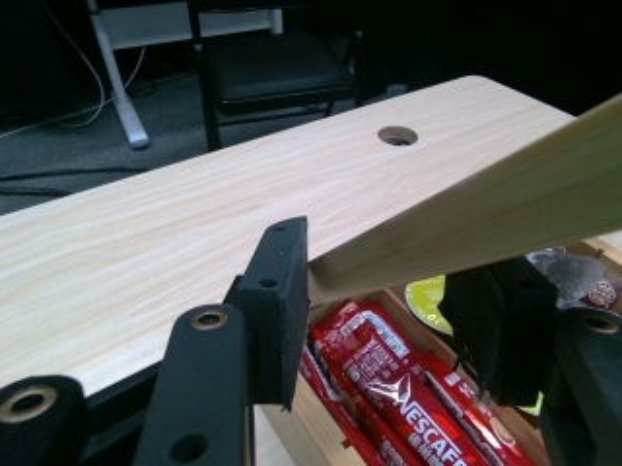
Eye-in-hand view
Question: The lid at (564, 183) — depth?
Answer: About 4.6 cm.

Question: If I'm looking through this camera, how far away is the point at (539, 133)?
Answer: Close to 52.6 cm.

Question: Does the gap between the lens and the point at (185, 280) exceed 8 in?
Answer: Yes.

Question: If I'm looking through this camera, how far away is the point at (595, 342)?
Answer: Close to 6.1 cm.

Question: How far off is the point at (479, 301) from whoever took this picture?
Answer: Maybe 8.4 cm.

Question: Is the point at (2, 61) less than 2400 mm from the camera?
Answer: Yes.

